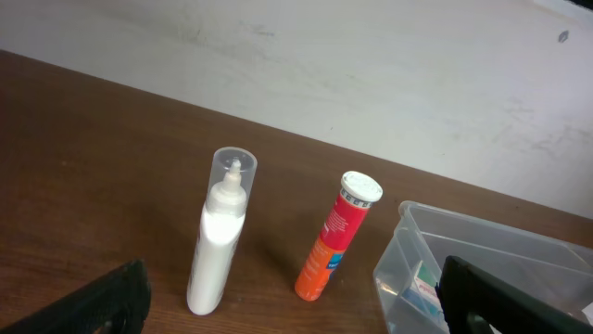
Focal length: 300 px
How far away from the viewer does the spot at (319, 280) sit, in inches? about 11.2 inches
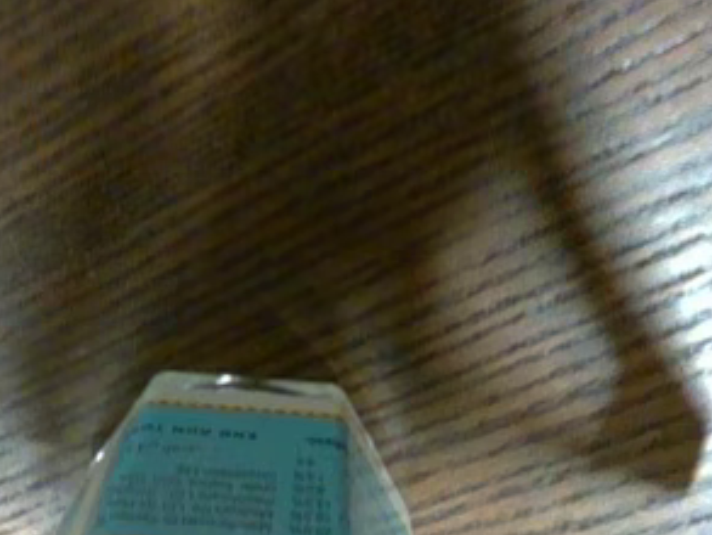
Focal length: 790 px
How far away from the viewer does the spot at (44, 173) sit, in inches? about 3.4 inches
